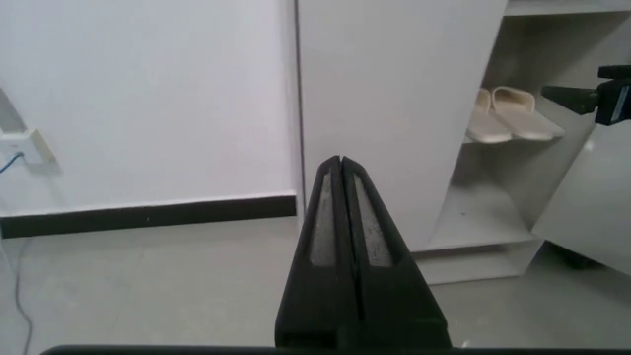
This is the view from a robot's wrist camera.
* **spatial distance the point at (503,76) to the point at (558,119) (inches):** 5.7
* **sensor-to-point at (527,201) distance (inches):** 21.6
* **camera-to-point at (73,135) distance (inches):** 22.1
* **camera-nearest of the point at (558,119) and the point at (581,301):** point at (558,119)
